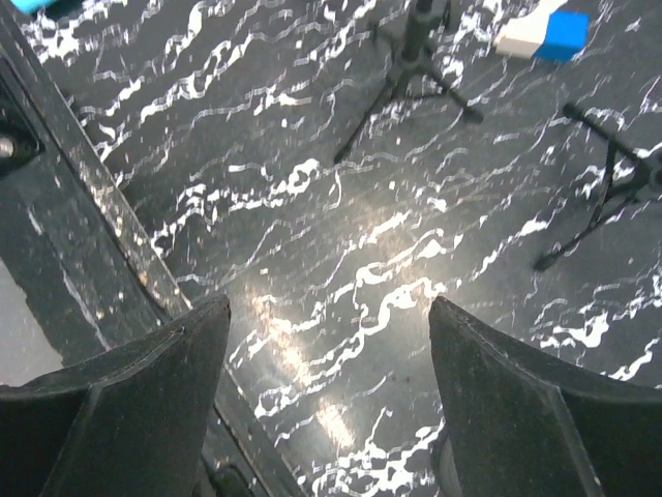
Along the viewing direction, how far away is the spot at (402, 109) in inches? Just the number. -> 17
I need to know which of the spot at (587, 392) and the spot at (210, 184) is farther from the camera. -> spot at (210, 184)
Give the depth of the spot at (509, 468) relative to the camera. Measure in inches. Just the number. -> 3
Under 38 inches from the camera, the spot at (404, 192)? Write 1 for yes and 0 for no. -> 1
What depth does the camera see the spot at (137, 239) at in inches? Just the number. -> 18
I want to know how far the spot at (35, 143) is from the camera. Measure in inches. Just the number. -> 18
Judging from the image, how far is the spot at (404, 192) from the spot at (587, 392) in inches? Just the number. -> 15
